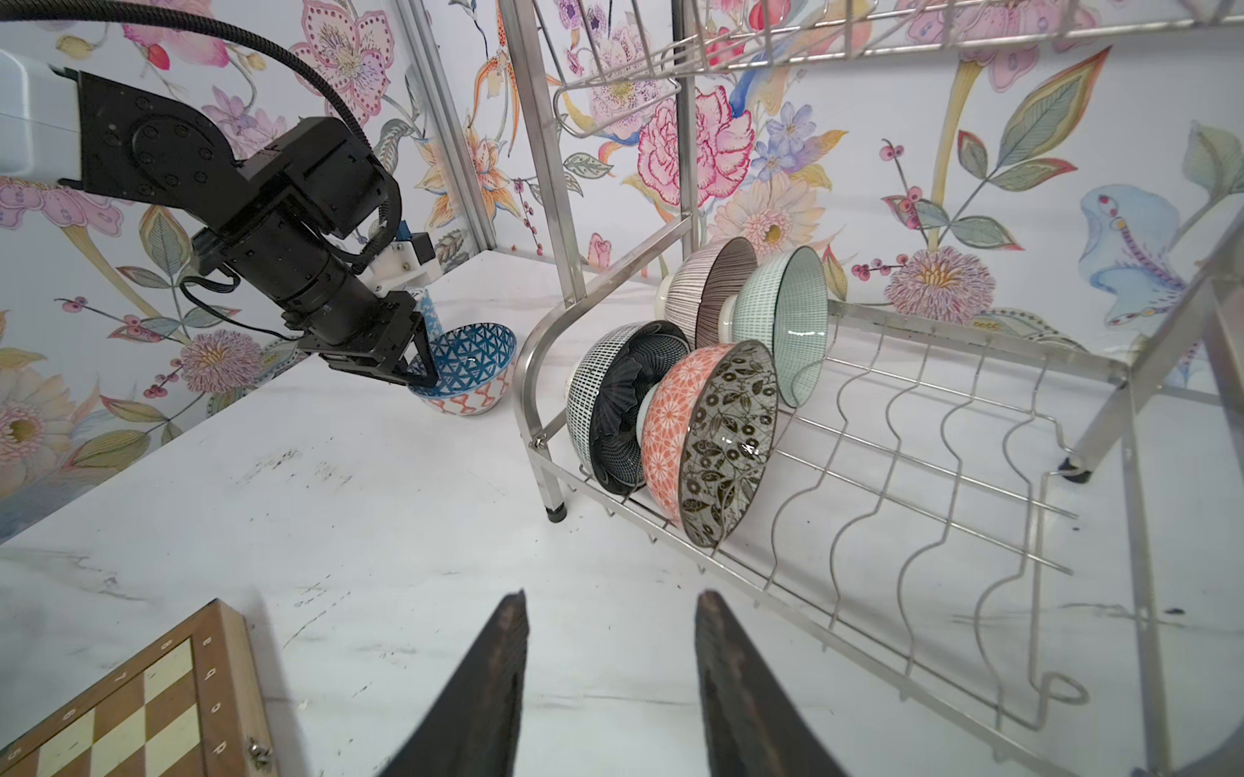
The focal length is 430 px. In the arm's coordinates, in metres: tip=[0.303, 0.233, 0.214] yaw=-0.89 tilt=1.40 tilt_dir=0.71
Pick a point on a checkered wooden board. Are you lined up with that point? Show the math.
Checkered wooden board: at (122, 706)
Where the gripper would land, going straight down: below the image
Error right in the image ≈ -0.326 m
Error up in the image ≈ 0.055 m
Image right, in the arm's axes = (cos(yaw), sin(yaw)) = (cos(-0.89), sin(-0.89)) = (0.629, -0.777)
Image up, in the arm's axes = (-sin(yaw), cos(yaw)) = (0.777, 0.629)
Move = error right · image right + error up · image up = -0.326 · (0.629, -0.777) + 0.055 · (0.777, 0.629) = (-0.162, 0.288) m
New position = tip + move = (0.303, 0.233) + (-0.162, 0.288) = (0.141, 0.521) m
Distance to move = √((-0.162)² + 0.288²) = 0.330 m
Lined up (within 0.02 m)? 0.330 ≥ 0.02, so no
